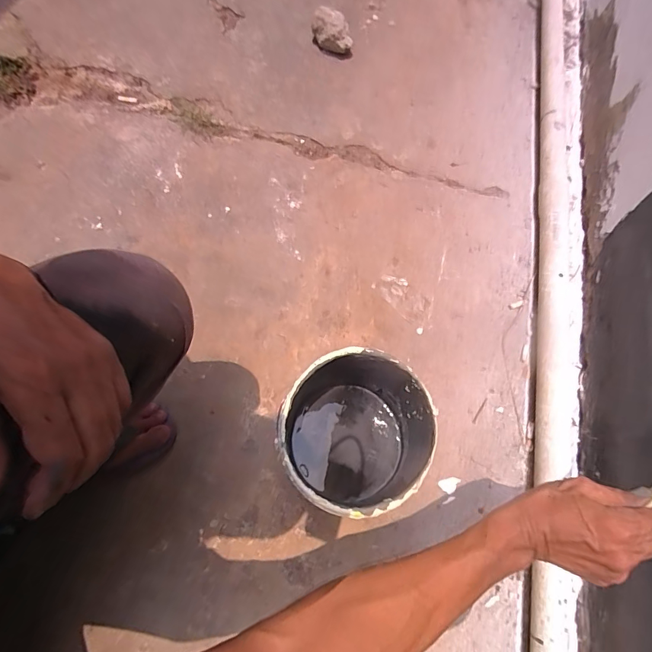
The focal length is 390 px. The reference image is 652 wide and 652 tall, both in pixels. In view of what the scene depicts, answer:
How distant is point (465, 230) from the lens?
0.746 metres

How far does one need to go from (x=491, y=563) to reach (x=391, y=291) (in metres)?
0.445

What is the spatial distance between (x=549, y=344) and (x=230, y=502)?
540 mm

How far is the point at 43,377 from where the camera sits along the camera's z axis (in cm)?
20.3

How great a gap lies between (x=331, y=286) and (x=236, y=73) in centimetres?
55.1

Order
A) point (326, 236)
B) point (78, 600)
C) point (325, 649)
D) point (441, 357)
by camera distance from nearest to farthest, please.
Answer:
point (325, 649), point (78, 600), point (441, 357), point (326, 236)

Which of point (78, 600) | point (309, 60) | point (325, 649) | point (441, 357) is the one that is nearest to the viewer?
point (325, 649)

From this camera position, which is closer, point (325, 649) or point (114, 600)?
point (325, 649)

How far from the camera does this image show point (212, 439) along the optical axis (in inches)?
22.85

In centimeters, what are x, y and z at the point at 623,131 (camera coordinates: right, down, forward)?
(51.6, -33.6, 67.5)

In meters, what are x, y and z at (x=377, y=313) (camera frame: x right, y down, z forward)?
(0.090, -0.022, 0.680)

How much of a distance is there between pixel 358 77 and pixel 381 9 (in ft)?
0.723

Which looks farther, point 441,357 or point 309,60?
point 309,60

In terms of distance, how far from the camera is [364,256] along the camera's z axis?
0.707m

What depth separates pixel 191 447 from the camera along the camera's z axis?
1.876 feet

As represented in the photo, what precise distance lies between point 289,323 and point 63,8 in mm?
917

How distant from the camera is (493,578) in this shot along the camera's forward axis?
12.95 inches

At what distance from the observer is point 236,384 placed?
2.022 ft

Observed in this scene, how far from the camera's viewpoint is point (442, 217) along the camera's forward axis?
0.754m

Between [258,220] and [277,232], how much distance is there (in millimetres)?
43

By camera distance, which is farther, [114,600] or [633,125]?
[633,125]

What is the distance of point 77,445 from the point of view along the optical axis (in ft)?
0.681

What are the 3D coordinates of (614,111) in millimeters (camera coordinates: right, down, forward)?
(531, -395, 716)
